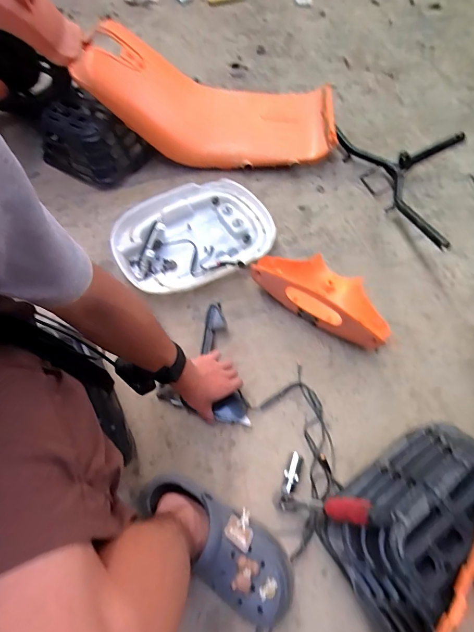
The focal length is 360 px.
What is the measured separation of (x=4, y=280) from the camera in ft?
0.965

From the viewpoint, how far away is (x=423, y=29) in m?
1.078

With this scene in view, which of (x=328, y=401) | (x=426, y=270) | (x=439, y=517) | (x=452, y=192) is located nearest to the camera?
(x=439, y=517)

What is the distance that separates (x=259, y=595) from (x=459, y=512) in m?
0.300

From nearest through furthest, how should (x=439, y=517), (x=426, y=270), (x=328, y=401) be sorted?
(x=439, y=517)
(x=328, y=401)
(x=426, y=270)

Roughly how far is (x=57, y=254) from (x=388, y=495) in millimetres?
475

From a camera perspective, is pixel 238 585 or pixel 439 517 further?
pixel 238 585

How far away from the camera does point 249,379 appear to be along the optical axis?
0.708 metres

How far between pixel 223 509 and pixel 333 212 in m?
0.702

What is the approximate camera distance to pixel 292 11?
3.336ft

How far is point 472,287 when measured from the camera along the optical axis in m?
0.809

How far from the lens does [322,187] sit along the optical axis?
89.5cm

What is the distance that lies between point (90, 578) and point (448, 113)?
1.222 meters

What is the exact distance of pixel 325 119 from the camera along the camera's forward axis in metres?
0.864

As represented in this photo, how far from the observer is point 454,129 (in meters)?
1.021

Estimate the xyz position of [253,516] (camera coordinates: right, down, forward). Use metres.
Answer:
(0.028, 0.337, 0.607)

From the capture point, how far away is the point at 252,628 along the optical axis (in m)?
0.539

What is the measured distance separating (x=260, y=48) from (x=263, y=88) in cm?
16.5

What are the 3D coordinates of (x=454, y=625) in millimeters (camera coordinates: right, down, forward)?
(215, 306, 357)

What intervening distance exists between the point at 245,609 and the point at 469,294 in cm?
73.6

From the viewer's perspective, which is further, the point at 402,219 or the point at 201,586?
the point at 402,219

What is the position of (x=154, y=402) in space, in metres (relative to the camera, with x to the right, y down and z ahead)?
(-0.156, 0.164, 0.684)

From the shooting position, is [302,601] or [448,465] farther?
[302,601]
